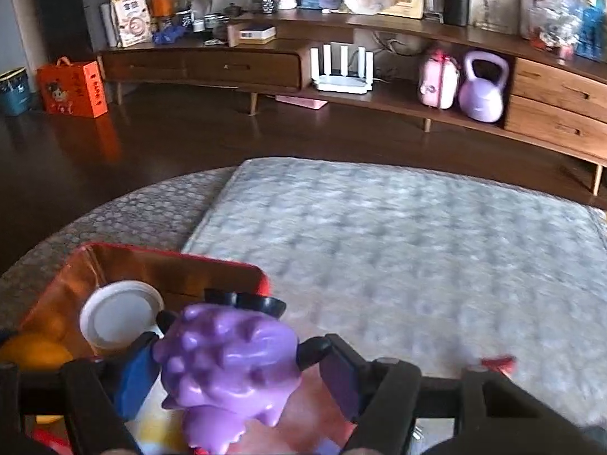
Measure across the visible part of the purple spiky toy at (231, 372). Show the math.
Real span ≈ 4.3 cm
Endpoints: (193, 305), (258, 420)
Span in pixels = √((258 − 193)² + (420 − 305)²) = 132 px
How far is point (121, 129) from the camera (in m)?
1.970
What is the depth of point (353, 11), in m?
1.515
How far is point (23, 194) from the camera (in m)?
1.660
